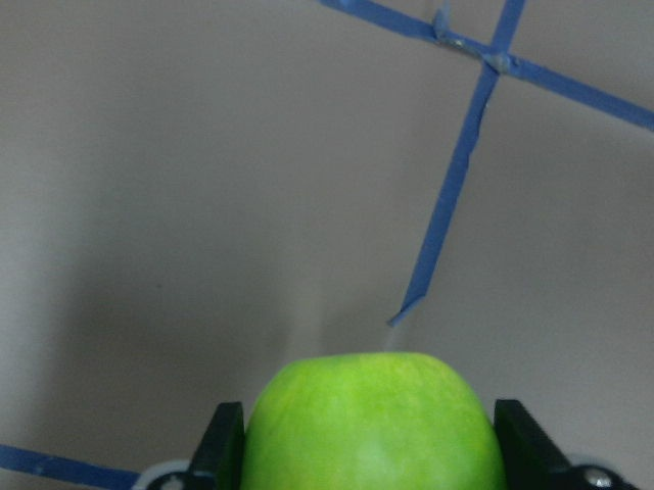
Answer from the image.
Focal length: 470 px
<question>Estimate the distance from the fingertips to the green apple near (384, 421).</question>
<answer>About 20 mm from the green apple near (384, 421).</answer>
